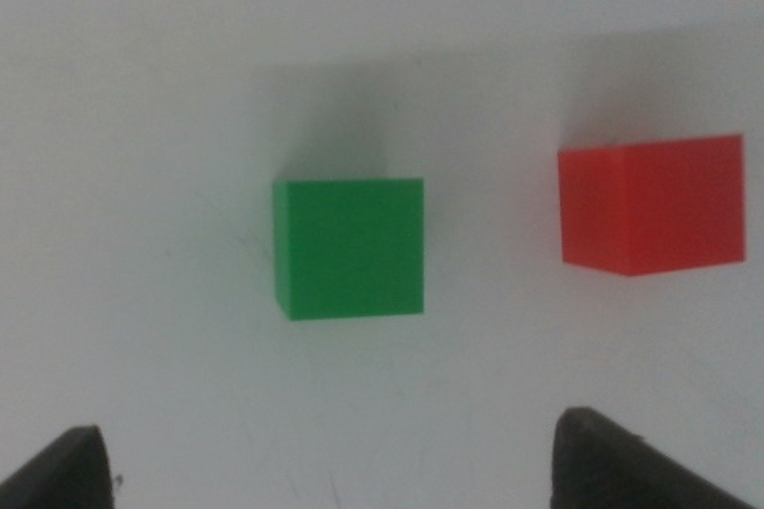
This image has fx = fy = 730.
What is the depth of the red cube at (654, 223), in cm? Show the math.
Physical size ~ 4.6 cm
Opposite edges: (647, 143), (659, 272)
Size in pixels = sqrt((659 - 647)**2 + (272 - 143)**2) = 130 px
Depth = focal length * physical size / size in pixels = 730 * 4.6 / 130 = 25.8 cm
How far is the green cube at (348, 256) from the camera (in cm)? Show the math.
Physical size ~ 4.7 cm
Opposite edges: (347, 182), (350, 317)
Size in pixels = sqrt((350 - 347)**2 + (317 - 182)**2) = 135 px
Depth = focal length * physical size / size in pixels = 730 * 4.7 / 135 = 25.4 cm
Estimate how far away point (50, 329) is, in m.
0.28
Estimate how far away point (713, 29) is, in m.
0.32
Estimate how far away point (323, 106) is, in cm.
29.3
